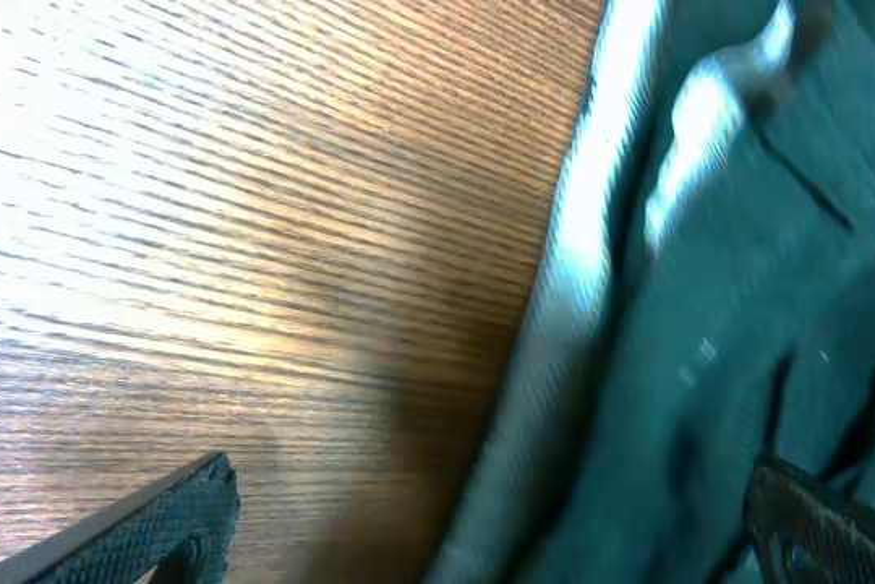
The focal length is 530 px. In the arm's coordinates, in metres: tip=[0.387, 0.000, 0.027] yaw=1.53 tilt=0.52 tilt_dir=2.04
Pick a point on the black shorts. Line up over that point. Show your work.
Black shorts: pixel (754, 292)
Where the gripper would land: (417, 396)
Gap right in the image ≈ 0.111 m
Gap up in the image ≈ 0.019 m
Image right, in the arm's axes = (cos(yaw), sin(yaw)) = (cos(1.53), sin(1.53)) = (0.041, 0.999)
Image up, in the arm's axes = (-sin(yaw), cos(yaw)) = (-0.999, 0.041)
Move = gap right × image right + gap up × image up = 0.111 × (0.041, 0.999) + 0.019 × (-0.999, 0.041) = (-0.014, 0.112) m
Goal = tip + move = (0.387, 0.000) + (-0.014, 0.112) = (0.373, 0.112) m
Distance to move = √((-0.014)² + 0.112²) = 0.113 m
Lined up before the move (within 0.02 m)? 0.113 ≥ 0.02, so no
